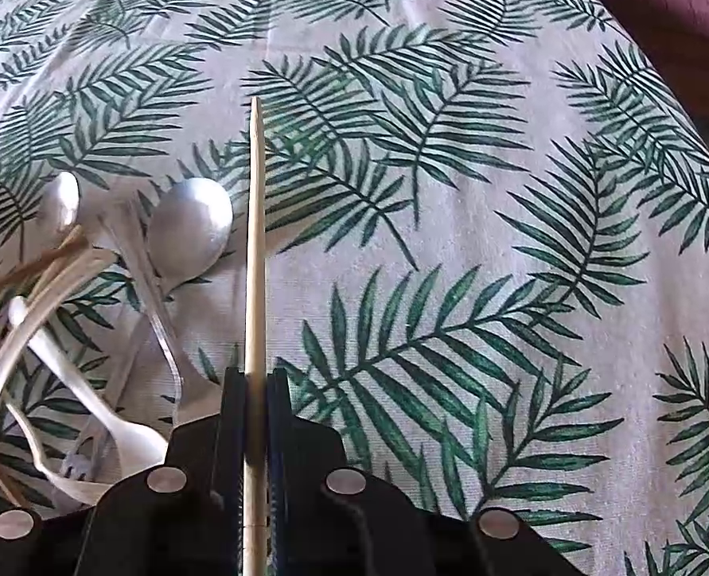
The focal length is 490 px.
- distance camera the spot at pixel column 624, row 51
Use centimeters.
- Around 31.0 centimeters
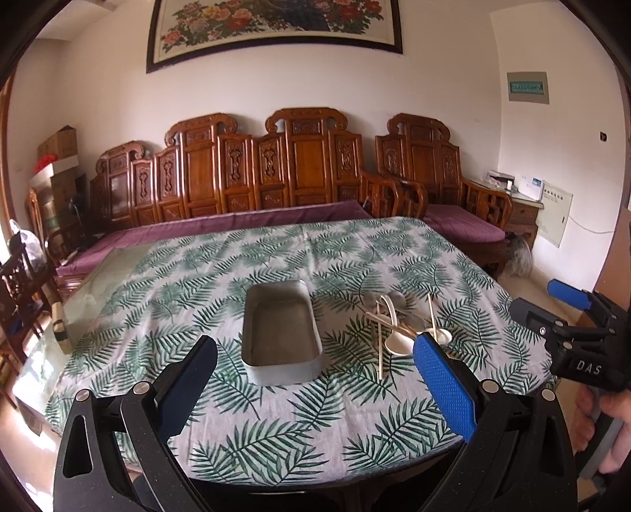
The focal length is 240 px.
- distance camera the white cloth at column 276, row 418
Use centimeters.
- Around 29.3 centimeters
